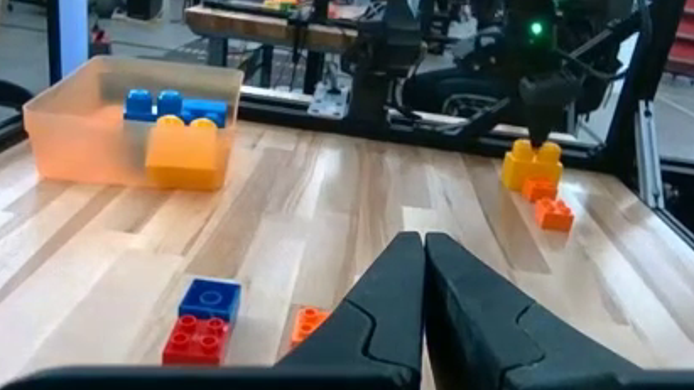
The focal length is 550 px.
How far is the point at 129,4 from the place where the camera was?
15.127 ft

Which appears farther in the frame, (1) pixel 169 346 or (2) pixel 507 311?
(1) pixel 169 346

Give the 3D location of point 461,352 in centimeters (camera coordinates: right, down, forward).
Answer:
(1.6, 2.2, 7.6)

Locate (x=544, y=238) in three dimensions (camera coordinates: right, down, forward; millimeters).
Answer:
(200, 44, 545)

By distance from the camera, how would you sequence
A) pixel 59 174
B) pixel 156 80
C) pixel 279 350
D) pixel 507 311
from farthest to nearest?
pixel 156 80
pixel 59 174
pixel 279 350
pixel 507 311

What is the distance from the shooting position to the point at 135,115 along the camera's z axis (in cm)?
61.1

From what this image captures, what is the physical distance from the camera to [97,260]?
1.374 ft

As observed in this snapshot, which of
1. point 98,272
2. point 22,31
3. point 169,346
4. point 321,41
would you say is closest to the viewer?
point 169,346

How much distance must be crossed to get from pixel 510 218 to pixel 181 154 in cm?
34.0

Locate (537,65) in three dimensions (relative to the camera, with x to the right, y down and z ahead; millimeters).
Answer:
(198, -135, 549)

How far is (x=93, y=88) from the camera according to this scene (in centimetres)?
68.6

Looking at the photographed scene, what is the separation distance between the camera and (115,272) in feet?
1.334

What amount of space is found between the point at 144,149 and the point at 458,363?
482mm

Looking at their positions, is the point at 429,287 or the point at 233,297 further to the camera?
the point at 233,297

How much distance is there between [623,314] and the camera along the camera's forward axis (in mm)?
437

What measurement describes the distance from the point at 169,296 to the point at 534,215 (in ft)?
1.278

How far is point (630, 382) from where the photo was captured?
36 millimetres

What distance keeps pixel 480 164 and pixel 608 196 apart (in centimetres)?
16.5

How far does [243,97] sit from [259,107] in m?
0.045

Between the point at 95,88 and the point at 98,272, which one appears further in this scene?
the point at 95,88

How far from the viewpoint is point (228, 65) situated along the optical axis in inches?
77.05

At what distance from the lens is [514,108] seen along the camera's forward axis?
742mm

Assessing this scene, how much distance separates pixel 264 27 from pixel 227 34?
4.86 inches
